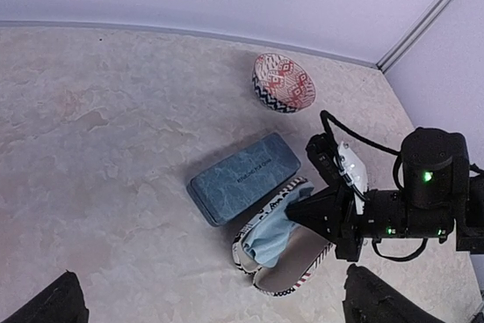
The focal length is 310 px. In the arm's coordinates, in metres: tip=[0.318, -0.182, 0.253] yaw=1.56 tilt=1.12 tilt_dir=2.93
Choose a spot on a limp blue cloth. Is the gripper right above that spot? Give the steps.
Limp blue cloth: at (265, 242)
Going straight down, the gripper lands at: (128, 315)
Gap right in the picture: about 0.153 m
Gap up in the picture: about 0.091 m
Picture right, in the arm's axes = (cos(yaw), sin(yaw)) = (cos(1.56), sin(1.56)) = (0.011, 1.000)
Picture up, in the arm's axes = (-sin(yaw), cos(yaw)) = (-1.000, 0.011)
Move = gap right * picture right + gap up * picture up = 0.153 * (0.011, 1.000) + 0.091 * (-1.000, 0.011) = (-0.089, 0.154) m
Target = tip + move = (0.318, -0.182) + (-0.089, 0.154) = (0.229, -0.028) m
Distance to move = sqrt((-0.089)^2 + 0.154^2) = 0.178 m
Lined up (within 0.02 m)? 0.178 >= 0.02, so no
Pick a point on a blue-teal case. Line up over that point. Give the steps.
Blue-teal case: at (236, 182)
Going straight down, the gripper lands at: (128, 315)
Gap right in the picture: about 0.114 m
Gap up in the picture: about 0.162 m
Picture right, in the arm's axes = (cos(yaw), sin(yaw)) = (cos(1.56), sin(1.56)) = (0.011, 1.000)
Picture up, in the arm's axes = (-sin(yaw), cos(yaw)) = (-1.000, 0.011)
Move = gap right * picture right + gap up * picture up = 0.114 * (0.011, 1.000) + 0.162 * (-1.000, 0.011) = (-0.161, 0.116) m
Target = tip + move = (0.318, -0.182) + (-0.161, 0.116) = (0.157, -0.066) m
Distance to move = sqrt((-0.161)^2 + 0.116^2) = 0.198 m
Lined up to begin with (within 0.02 m)? 0.198 >= 0.02, so no
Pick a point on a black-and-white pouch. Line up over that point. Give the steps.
Black-and-white pouch: at (307, 248)
Going straight down, the gripper lands at: (128, 315)
Gap right in the picture: about 0.210 m
Gap up in the picture: about 0.082 m
Picture right, in the arm's axes = (cos(yaw), sin(yaw)) = (cos(1.56), sin(1.56)) = (0.011, 1.000)
Picture up, in the arm's axes = (-sin(yaw), cos(yaw)) = (-1.000, 0.011)
Move = gap right * picture right + gap up * picture up = 0.210 * (0.011, 1.000) + 0.082 * (-1.000, 0.011) = (-0.080, 0.211) m
Target = tip + move = (0.318, -0.182) + (-0.080, 0.211) = (0.238, 0.029) m
Distance to move = sqrt((-0.080)^2 + 0.211^2) = 0.226 m
Lined up to begin with (within 0.02 m)? 0.226 >= 0.02, so no
